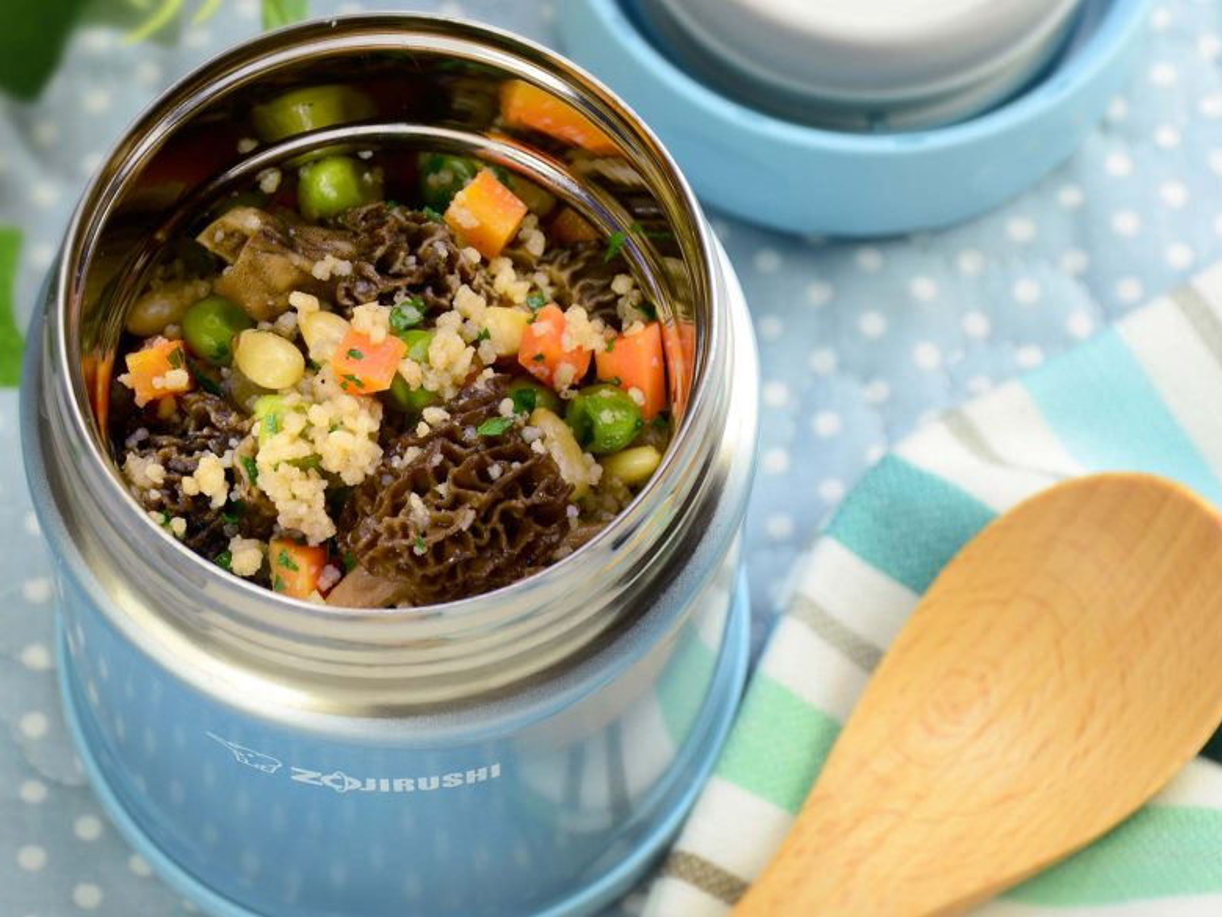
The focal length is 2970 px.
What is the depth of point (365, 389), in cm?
38.7
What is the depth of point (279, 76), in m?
0.394
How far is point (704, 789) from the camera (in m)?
0.432
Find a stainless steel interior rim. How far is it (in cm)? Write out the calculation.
Location: (422, 624)
Opposite edges: (320, 676), (494, 30)
Apparent size = sqrt((494 - 320)^2 + (676 - 30)^2) = 669 px
Actual size: about 8.1 cm
Distance = focal length * actual size / apparent size = 2970 * 8.1 / 669 = 36.0 cm
